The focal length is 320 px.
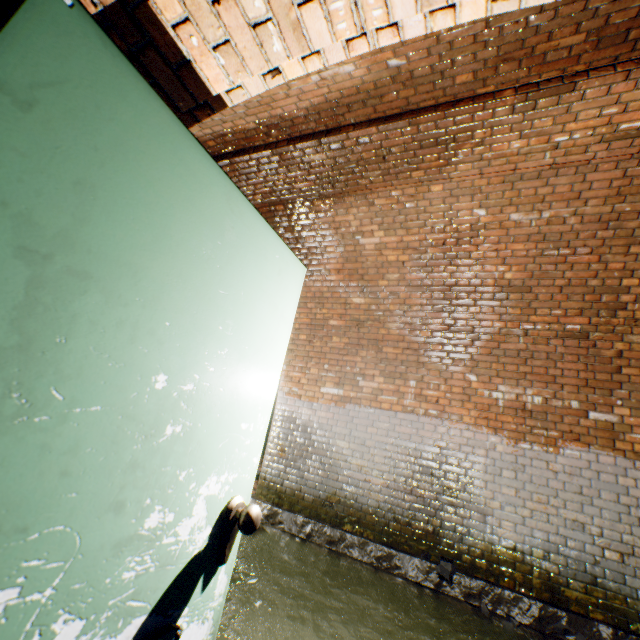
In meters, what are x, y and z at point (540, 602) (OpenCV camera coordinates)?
(2.27, 2.90, 3.29)

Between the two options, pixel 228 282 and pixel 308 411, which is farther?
pixel 308 411

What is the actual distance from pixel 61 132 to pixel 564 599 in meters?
5.18

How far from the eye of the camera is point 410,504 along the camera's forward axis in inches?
163

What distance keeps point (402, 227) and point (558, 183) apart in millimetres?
1692

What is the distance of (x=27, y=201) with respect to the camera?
0.56 meters

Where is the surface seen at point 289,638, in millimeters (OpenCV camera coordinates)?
(-273, 2848, 2861)

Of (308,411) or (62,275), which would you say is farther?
(308,411)

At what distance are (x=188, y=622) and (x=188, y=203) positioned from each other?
120 centimetres

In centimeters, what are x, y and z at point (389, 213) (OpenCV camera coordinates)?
(92, -141, 423)

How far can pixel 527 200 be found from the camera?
3.56 meters

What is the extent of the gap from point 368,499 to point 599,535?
8.18ft

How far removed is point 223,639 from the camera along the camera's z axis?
2.37 m

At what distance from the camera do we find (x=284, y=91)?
289 centimetres

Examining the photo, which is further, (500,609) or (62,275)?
(500,609)

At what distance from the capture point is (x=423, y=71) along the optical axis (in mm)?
2596

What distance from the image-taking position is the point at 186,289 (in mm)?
876

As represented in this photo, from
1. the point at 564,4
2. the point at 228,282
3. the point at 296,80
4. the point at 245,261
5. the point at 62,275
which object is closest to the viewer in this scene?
the point at 62,275

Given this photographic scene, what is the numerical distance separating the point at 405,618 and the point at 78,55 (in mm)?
4663

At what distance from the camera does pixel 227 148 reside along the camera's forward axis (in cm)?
390

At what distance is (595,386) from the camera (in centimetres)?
379

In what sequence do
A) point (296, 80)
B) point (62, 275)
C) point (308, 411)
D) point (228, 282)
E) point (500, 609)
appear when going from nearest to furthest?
point (62, 275) < point (228, 282) < point (296, 80) < point (500, 609) < point (308, 411)

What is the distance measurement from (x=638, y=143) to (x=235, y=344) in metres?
3.83
